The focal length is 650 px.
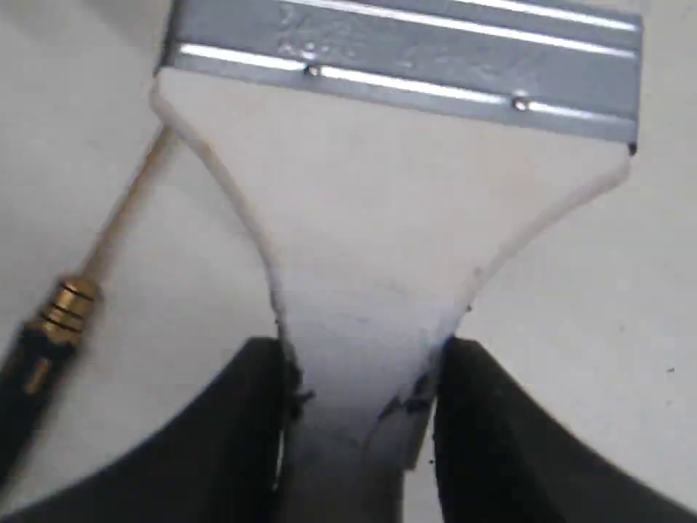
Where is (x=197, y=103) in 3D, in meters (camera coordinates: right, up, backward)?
(-0.023, 0.024, -0.098)

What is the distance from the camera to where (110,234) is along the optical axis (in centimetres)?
21.5

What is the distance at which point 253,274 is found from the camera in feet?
0.722

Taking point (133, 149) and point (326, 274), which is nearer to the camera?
point (326, 274)

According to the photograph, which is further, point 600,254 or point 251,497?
point 600,254

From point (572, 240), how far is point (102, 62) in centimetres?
17.3

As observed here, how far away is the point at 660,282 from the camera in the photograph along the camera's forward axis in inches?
9.29

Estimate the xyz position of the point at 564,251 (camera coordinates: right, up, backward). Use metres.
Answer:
(0.077, 0.004, -0.232)

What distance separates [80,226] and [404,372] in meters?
0.154

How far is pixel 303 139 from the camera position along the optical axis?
0.098 meters

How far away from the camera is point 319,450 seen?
79 mm

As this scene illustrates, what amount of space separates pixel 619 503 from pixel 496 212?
0.048m

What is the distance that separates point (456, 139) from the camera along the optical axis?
99 millimetres

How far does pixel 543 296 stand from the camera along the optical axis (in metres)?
0.231

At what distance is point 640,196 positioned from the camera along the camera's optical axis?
9.28 inches

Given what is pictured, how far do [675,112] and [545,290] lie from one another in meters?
0.082

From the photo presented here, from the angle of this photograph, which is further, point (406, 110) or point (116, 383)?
point (116, 383)
